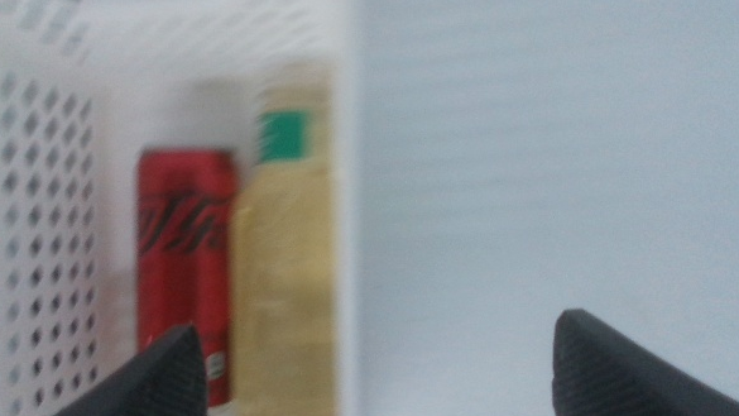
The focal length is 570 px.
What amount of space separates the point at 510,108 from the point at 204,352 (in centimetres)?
23.2

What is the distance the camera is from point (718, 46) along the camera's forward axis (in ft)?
1.161

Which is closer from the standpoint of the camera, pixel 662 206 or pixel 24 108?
pixel 24 108

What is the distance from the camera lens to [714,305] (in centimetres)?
34.2

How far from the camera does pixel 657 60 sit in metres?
0.356

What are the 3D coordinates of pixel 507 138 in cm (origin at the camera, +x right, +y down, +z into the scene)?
(8.6, -4.4, 36.0)

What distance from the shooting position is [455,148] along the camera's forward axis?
362 mm

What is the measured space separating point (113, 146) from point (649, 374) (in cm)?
34.6

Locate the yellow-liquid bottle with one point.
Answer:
[288,285]

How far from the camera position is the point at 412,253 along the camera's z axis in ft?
1.176

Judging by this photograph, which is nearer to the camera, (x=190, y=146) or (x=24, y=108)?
(x=24, y=108)

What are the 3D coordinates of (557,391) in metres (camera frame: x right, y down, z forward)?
(0.039, 0.038, 0.120)

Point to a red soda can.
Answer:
[188,285]

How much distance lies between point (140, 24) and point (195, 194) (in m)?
0.090

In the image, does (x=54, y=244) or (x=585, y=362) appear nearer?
(x=585, y=362)

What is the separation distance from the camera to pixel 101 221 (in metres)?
0.355

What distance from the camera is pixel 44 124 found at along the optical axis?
30.9 centimetres

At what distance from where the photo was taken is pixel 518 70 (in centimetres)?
36.3

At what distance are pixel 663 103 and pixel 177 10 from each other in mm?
285
